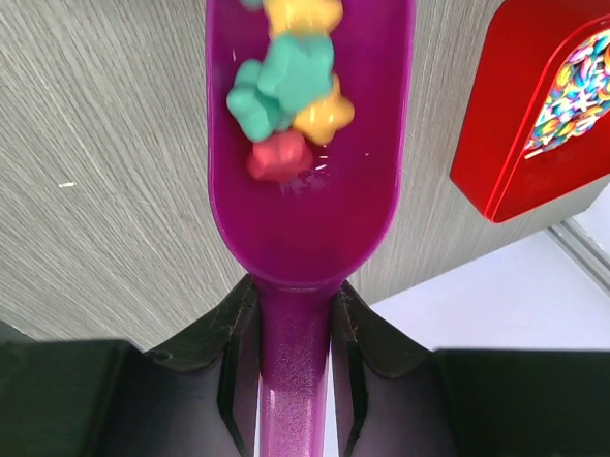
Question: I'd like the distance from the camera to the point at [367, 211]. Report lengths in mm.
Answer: approximately 123 millimeters

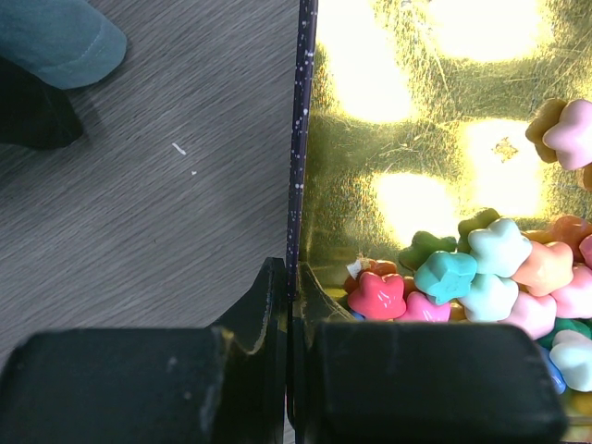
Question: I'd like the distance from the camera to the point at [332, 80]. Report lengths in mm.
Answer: approximately 131 millimeters

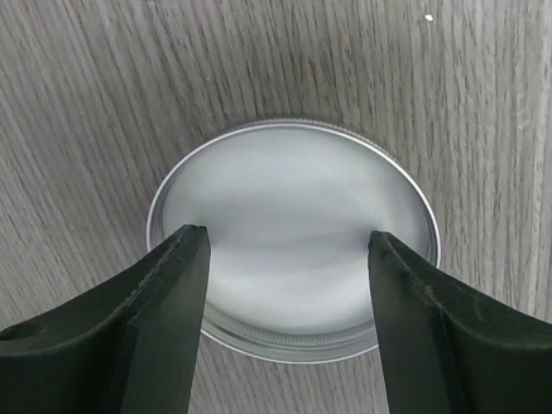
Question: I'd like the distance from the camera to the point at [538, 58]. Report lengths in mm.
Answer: approximately 118 millimeters

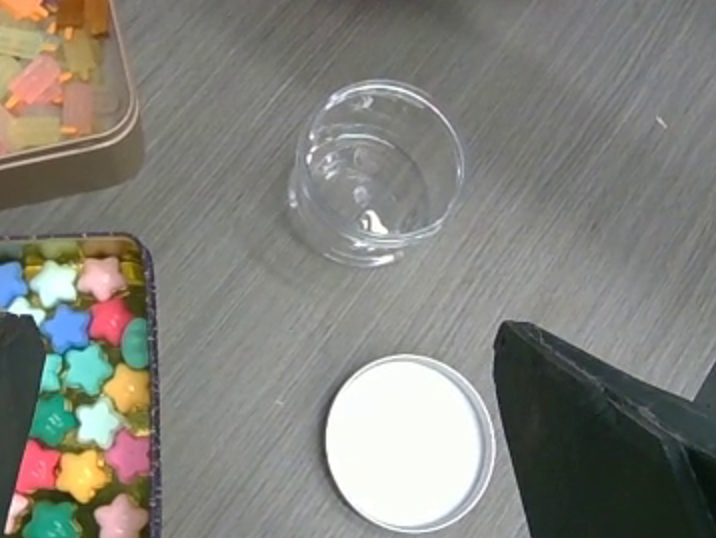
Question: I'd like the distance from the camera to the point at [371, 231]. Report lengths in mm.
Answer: approximately 424 millimeters

